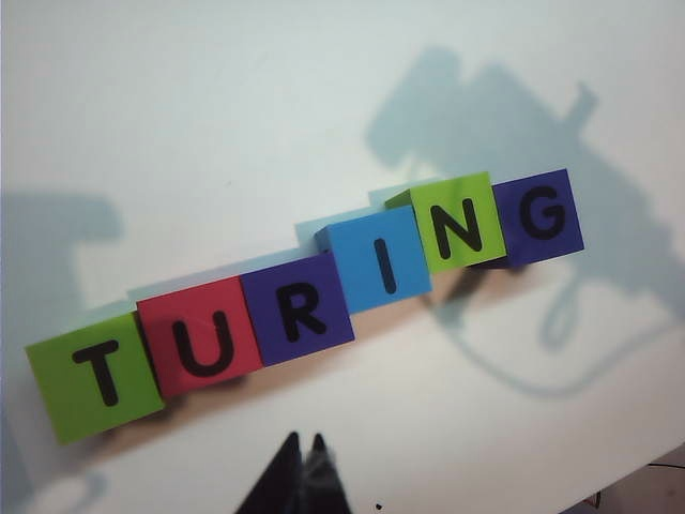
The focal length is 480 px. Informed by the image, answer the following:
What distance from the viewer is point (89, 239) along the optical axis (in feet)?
0.930

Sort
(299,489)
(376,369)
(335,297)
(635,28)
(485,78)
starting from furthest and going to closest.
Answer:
(635,28) → (485,78) → (376,369) → (335,297) → (299,489)

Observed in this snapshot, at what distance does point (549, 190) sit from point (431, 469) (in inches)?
7.60

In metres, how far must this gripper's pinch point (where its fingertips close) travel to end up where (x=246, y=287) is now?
0.164

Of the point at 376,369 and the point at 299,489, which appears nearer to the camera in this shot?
the point at 299,489

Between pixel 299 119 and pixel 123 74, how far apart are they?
10.6 cm

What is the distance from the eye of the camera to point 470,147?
334mm

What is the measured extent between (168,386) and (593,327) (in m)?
0.285

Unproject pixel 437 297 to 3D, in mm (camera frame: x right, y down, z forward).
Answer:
(57, 26, 326)

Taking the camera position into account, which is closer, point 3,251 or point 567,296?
point 3,251

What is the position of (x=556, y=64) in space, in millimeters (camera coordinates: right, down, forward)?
(146, -139, 350)

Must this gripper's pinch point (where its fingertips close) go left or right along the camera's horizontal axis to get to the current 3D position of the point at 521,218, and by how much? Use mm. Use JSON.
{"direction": "right", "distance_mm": 109}

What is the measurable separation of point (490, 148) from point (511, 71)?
0.057 m

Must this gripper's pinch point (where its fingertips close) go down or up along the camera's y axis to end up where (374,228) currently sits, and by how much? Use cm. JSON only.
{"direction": "up", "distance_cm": 5.4}

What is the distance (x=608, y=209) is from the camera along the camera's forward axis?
355 mm

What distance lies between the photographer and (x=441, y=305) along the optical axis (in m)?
0.326

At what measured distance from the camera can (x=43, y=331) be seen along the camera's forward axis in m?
0.277

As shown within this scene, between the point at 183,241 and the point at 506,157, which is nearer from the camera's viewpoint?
the point at 183,241

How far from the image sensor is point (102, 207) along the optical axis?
11.24 inches

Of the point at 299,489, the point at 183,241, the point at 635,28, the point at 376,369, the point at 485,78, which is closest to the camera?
the point at 299,489

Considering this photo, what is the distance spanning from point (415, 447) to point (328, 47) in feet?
0.874

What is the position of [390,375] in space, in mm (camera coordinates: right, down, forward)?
(25, 76, 317)

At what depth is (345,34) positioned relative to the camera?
31.9cm

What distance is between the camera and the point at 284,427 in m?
0.302

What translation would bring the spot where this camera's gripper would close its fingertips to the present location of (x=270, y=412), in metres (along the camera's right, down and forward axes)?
(-0.041, 0.057, 0.206)

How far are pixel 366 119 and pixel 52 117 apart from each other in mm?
186

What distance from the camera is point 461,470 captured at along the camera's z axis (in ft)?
1.065
